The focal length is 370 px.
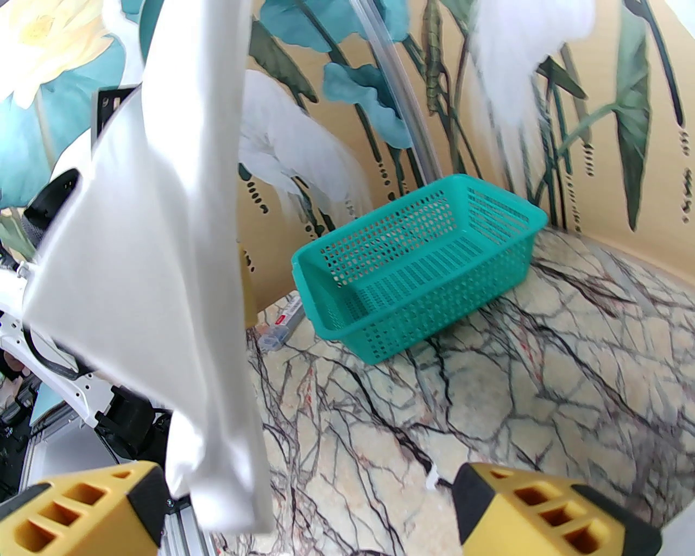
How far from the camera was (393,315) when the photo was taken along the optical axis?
42.5 cm

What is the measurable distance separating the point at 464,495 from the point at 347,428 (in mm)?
365

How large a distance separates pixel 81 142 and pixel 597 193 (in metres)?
0.901

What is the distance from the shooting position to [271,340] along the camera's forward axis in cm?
62.3

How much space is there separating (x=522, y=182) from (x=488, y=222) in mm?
134

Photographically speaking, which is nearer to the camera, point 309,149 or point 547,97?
point 547,97

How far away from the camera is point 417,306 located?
0.428 m

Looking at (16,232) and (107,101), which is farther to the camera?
(16,232)

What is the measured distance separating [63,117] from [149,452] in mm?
602

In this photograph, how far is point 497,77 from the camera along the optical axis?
0.485 meters

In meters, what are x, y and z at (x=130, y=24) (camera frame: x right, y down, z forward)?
(-0.349, -0.489, 0.482)

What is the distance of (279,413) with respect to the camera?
1.610ft

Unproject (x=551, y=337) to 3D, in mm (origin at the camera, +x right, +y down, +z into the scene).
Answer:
(300, 72, 382)

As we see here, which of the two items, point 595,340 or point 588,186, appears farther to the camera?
point 588,186

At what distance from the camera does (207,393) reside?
0.288 ft

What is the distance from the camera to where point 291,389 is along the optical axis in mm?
520

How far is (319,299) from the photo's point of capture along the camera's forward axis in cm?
52.6

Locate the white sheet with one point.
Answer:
(146, 244)
